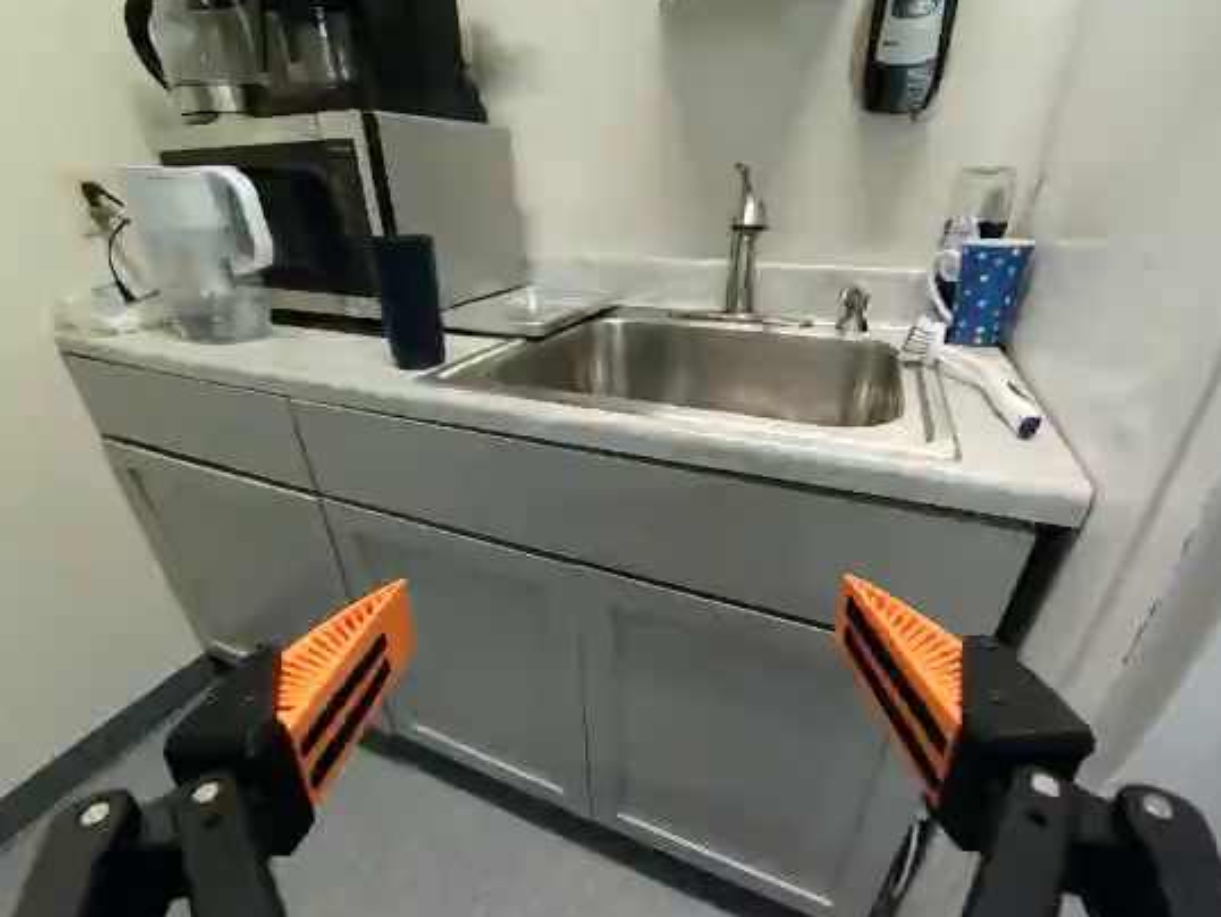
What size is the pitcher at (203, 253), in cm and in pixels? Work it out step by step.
Real size ≈ 24.8 cm
Endpoints: (191, 168), (216, 341)
Size in the image = √((216 − 191)² + (341 − 168)²) = 175 px
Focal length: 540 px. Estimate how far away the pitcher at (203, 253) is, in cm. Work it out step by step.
Distance = focal length × real size ÷ size in the image = 540 × 24.8 ÷ 175 = 76.5 cm
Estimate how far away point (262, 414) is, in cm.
79.1
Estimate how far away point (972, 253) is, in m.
0.734
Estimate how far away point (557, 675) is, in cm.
79.8
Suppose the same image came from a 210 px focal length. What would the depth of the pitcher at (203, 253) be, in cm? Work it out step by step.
Distance = focal length × real size ÷ size in the image = 210 × 24.8 ÷ 175 = 29.8 cm
